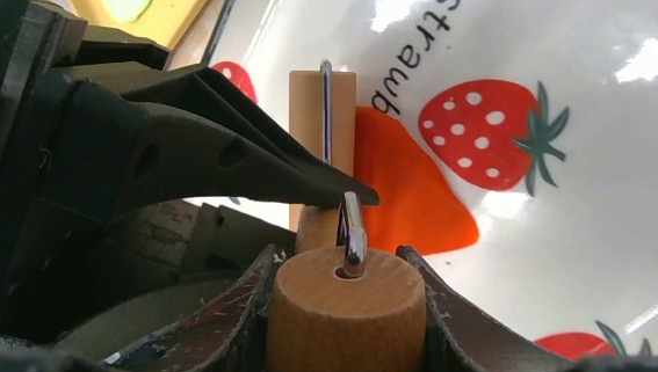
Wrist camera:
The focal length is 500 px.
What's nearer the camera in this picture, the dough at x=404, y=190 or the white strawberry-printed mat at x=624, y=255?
white strawberry-printed mat

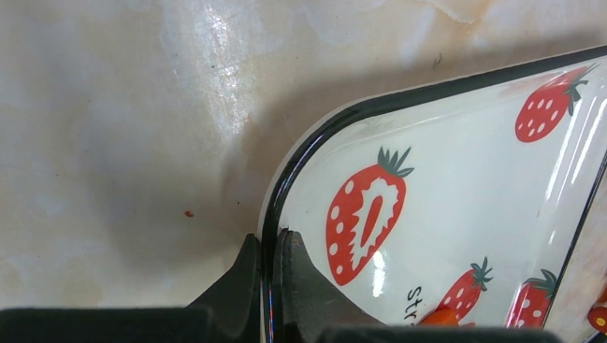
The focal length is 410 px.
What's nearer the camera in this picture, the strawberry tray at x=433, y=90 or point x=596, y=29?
strawberry tray at x=433, y=90

